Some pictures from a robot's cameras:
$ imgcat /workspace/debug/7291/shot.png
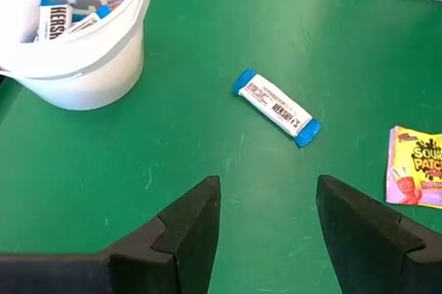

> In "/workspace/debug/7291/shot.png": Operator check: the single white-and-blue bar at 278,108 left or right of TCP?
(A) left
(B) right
(B)
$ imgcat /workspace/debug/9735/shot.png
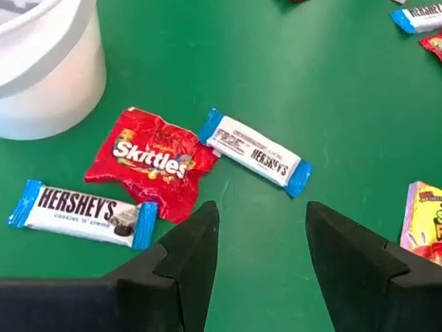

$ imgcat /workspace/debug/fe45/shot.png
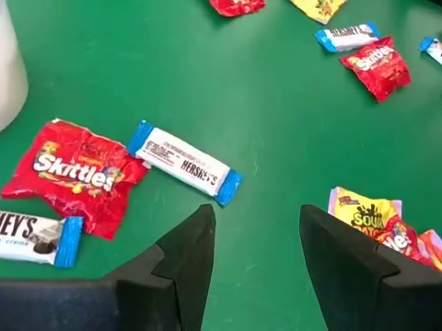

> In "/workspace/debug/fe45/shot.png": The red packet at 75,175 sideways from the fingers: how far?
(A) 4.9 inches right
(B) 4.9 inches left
(B)
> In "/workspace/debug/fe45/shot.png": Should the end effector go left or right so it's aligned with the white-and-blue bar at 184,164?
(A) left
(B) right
(A)
